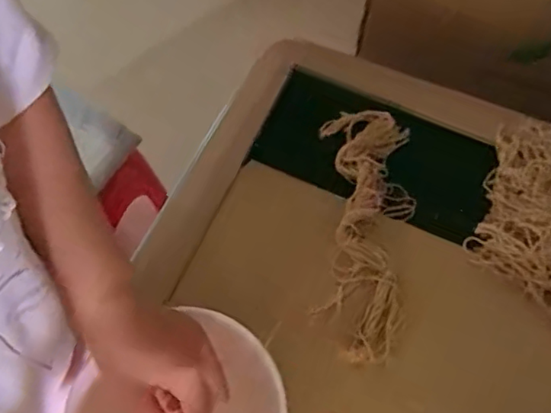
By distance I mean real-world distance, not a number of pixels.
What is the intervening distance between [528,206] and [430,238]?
4.02 inches

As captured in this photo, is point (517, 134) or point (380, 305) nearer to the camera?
point (380, 305)

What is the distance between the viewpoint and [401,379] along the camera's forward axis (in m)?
0.60

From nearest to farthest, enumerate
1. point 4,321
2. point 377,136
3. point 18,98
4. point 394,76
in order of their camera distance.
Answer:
point 4,321
point 18,98
point 377,136
point 394,76

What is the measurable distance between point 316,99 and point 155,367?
47.3cm

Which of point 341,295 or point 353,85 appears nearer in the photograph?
point 341,295

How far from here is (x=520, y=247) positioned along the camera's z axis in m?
0.57

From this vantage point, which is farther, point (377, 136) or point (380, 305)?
point (377, 136)

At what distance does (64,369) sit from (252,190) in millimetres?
301

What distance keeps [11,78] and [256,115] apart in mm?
460

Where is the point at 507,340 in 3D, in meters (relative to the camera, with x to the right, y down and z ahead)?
(0.238, 0.138, 0.600)

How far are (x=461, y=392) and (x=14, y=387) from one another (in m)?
0.44

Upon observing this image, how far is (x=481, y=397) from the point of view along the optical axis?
59.7 centimetres

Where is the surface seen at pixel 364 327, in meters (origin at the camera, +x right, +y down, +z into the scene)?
(0.088, 0.119, 0.577)

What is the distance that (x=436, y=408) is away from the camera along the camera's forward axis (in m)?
0.60

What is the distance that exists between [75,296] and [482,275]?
410mm

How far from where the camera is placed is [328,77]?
2.489ft

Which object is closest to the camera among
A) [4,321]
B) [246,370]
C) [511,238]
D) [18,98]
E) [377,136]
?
[4,321]

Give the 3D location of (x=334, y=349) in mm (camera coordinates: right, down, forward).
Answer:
(56, 137, 563)

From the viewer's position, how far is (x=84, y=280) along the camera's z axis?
16.03 inches

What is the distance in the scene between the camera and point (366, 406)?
57.8 centimetres

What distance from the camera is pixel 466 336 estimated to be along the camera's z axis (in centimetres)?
61.1

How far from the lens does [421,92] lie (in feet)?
2.34
